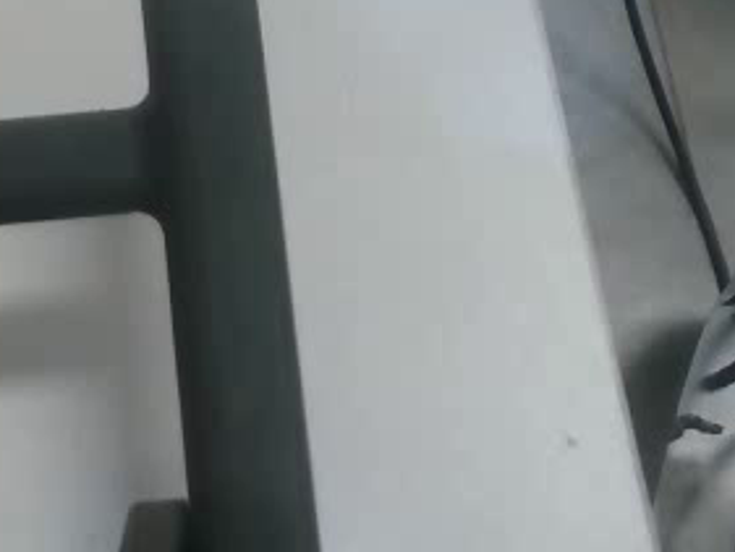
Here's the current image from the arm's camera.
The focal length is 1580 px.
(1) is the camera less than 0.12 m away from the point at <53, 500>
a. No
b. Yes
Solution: a. No
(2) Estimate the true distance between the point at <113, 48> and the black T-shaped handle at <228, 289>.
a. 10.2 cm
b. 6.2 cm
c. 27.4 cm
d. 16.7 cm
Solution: a. 10.2 cm
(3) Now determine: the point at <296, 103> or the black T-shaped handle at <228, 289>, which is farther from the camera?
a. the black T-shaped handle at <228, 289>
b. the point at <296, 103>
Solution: b. the point at <296, 103>
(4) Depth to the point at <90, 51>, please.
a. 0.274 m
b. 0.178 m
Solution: a. 0.274 m
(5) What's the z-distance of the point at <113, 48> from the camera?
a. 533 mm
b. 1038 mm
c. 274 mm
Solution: c. 274 mm
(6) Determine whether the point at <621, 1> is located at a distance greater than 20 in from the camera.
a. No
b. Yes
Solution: b. Yes
